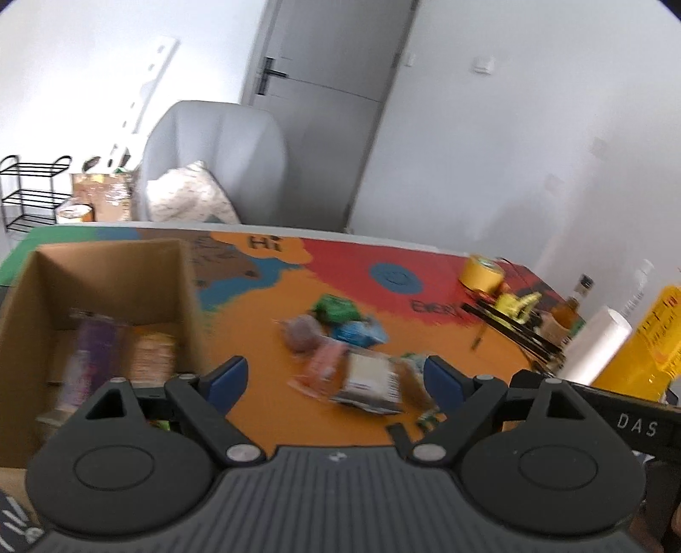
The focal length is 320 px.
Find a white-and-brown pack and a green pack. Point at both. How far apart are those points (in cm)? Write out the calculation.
White-and-brown pack: pixel (370, 381), depth ≈ 28.6 cm
Green pack: pixel (336, 309), depth ≈ 35.4 cm
Gap across the image ≈ 7.1 cm
Depth gap = 35.4 − 28.6 = 6.8 cm
Total distance = √(gap across the image² + depth gap²) = √(7.1² + 6.8²) = 9.8 cm
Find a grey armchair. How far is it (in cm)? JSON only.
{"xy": [213, 166], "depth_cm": 94.5}
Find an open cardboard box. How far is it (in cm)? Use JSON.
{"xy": [107, 272], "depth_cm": 23.5}
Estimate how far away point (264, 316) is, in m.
0.363
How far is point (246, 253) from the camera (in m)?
0.464
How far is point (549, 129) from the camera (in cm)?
75.1
